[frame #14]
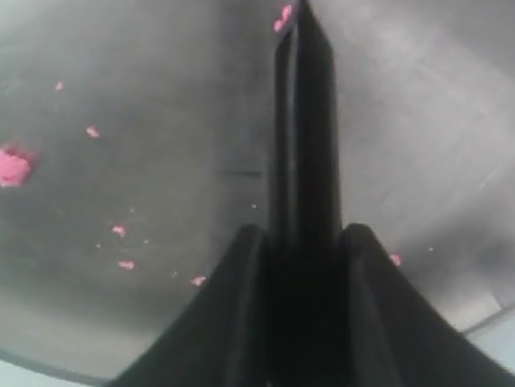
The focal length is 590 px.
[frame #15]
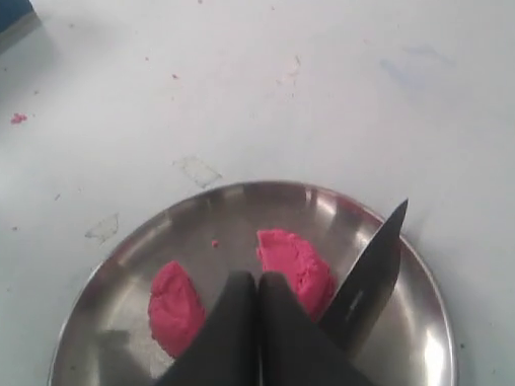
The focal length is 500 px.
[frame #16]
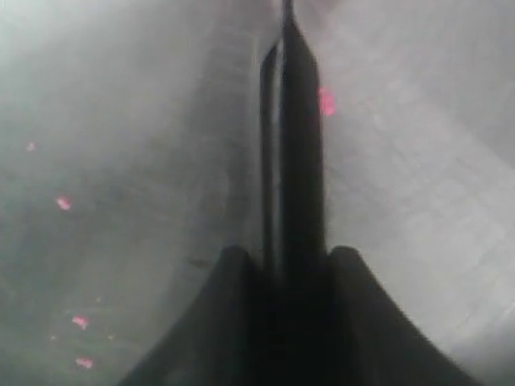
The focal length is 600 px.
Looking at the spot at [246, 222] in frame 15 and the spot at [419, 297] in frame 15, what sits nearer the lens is the spot at [419, 297] in frame 15.
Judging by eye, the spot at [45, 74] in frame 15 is 59.5 cm from the camera.
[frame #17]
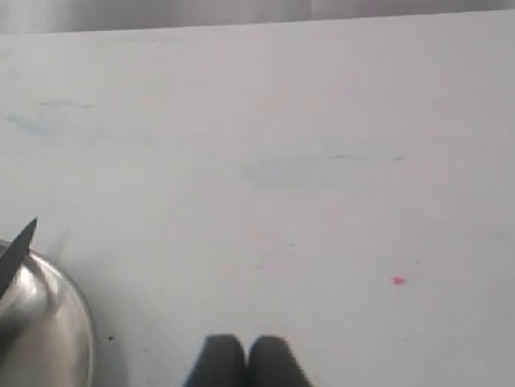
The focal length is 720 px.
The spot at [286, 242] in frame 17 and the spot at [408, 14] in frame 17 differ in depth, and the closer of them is the spot at [286, 242] in frame 17.
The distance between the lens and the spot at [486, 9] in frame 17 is 73.2 cm.
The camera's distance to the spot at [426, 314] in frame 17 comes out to 35.2 cm.
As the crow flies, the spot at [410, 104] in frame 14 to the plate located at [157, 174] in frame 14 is 6.6 cm.
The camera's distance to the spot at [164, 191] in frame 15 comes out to 43.3 cm.
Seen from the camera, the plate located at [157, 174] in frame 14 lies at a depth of 15.0 cm.
